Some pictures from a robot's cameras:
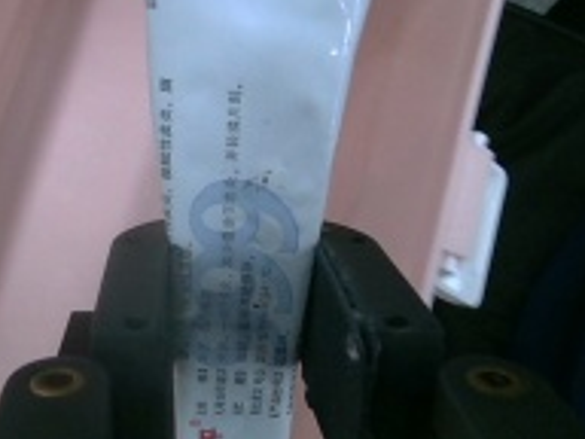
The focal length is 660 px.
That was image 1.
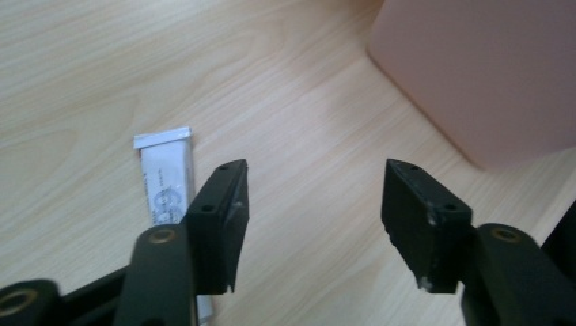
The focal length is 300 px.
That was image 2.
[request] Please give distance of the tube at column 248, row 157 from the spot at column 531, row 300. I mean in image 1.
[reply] 0.353 metres
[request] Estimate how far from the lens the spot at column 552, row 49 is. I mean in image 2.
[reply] 0.137 metres
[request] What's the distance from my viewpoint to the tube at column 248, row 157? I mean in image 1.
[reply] 0.090 metres
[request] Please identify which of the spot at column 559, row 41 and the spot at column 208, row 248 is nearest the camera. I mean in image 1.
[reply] The spot at column 208, row 248
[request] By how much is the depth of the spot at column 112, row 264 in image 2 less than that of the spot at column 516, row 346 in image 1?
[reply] 0.249 metres
